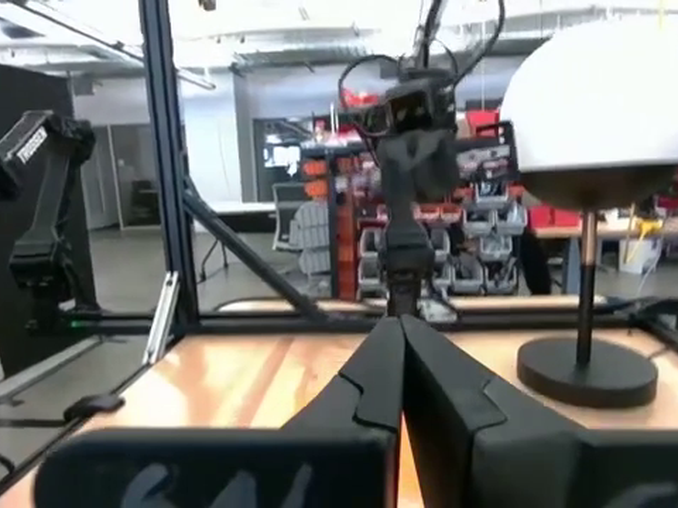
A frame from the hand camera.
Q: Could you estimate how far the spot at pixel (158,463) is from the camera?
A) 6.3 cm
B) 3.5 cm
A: B
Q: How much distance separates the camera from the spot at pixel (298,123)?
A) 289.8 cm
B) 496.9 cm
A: B
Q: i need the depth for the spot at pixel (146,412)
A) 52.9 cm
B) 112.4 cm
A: A
